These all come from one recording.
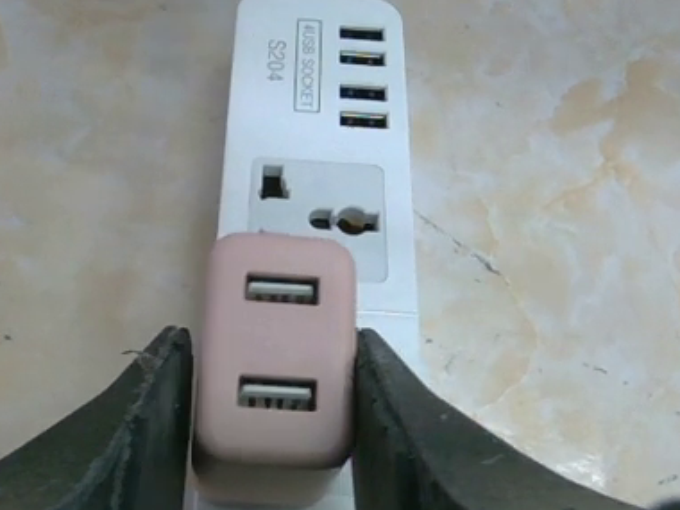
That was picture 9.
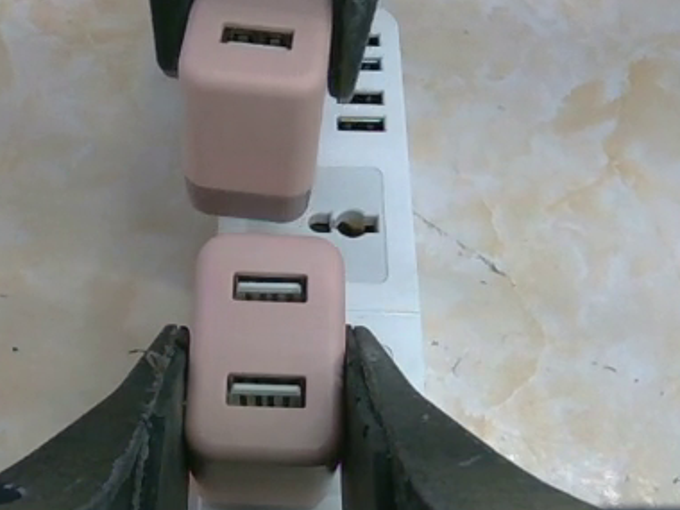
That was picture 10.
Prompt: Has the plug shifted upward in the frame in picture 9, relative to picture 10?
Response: no

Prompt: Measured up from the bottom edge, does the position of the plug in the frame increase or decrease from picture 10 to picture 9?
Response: decrease

